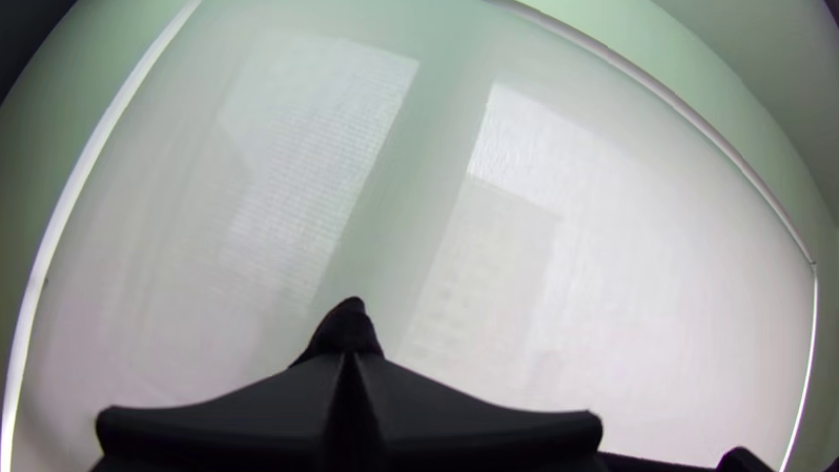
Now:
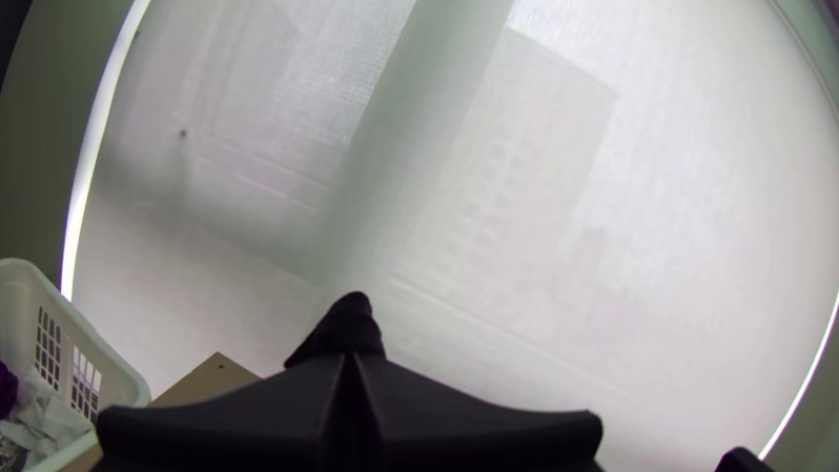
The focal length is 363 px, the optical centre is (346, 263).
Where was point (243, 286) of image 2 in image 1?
out of view
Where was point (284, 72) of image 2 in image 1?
[181, 386]
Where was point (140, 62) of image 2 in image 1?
[53, 321]
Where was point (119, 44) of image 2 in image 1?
[34, 290]
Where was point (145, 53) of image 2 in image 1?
[57, 312]
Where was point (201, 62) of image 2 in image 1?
[106, 349]
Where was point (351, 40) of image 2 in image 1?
[245, 362]
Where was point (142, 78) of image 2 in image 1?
[56, 341]
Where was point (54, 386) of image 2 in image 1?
out of view
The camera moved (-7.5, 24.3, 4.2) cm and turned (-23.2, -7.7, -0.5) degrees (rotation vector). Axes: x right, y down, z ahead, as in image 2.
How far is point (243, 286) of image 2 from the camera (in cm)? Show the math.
Match in image 1: out of view, so can't triangulate
Depth by eye: about 53.2 cm
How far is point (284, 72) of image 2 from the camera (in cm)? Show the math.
Match in image 1: (181, 386)
Lens distortion: too large to triangulate
Depth by eye: about 45.3 cm
